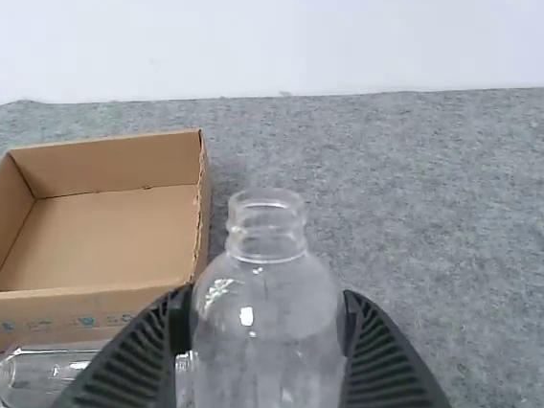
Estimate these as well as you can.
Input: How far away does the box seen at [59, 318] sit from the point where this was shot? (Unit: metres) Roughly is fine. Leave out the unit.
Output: 0.24
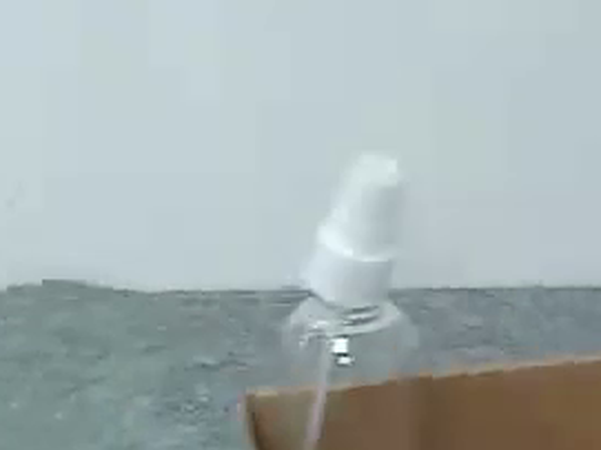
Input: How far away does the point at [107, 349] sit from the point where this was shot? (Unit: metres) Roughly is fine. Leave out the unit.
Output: 0.46
